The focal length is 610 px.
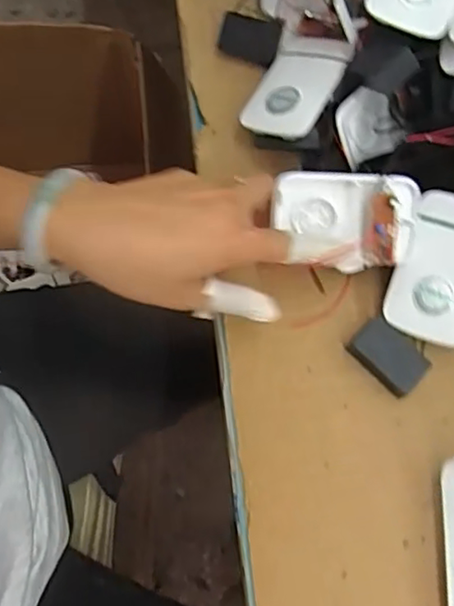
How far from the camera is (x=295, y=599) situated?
378 millimetres

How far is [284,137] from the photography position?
0.421 m

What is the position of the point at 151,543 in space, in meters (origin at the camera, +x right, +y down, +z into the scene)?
(-0.128, 0.402, 1.097)

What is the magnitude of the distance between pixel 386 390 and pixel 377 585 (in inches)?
4.44

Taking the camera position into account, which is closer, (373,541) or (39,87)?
(373,541)

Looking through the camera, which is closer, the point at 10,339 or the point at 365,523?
the point at 365,523

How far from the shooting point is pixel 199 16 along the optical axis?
1.625 ft

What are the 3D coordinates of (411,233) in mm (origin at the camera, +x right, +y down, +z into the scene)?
(122, -46, 400)

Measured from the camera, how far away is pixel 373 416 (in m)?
0.410

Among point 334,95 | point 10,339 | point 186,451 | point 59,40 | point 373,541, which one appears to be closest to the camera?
point 373,541

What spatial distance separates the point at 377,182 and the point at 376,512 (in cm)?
20.5

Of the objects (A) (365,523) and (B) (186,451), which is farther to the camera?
(B) (186,451)

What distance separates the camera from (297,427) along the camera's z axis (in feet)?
1.338

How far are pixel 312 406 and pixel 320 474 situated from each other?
42mm

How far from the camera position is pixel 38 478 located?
47.4 centimetres

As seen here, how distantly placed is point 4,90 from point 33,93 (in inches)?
1.81

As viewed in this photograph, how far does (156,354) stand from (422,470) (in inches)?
9.74

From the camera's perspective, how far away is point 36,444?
50.2 centimetres

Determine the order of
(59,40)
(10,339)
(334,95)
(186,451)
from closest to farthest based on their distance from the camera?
(334,95)
(10,339)
(59,40)
(186,451)

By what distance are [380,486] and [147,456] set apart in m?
0.802

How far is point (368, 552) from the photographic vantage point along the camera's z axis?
384mm

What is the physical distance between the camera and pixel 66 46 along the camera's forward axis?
928 mm

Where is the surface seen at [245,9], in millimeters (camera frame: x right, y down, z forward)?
(15, -242, 481)
